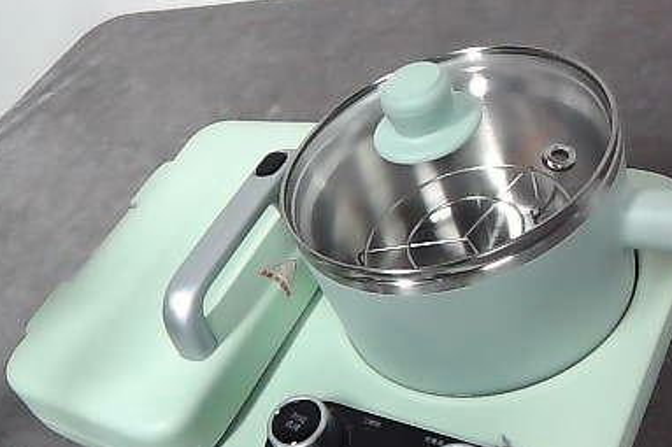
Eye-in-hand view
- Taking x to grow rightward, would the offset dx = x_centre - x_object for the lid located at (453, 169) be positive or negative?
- negative
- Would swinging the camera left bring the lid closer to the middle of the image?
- no
